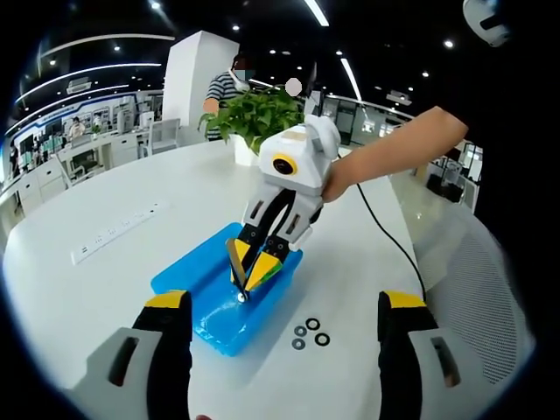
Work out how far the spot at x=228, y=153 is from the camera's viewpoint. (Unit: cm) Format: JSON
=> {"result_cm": 89.7}
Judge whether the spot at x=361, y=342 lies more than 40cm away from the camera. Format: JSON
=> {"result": false}
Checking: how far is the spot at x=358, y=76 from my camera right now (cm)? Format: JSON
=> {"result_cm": 376.3}
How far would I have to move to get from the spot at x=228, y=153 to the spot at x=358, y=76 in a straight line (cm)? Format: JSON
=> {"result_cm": 498.3}
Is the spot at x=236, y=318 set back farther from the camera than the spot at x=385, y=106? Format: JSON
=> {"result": false}
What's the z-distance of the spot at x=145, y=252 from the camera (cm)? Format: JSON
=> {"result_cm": 25.2}
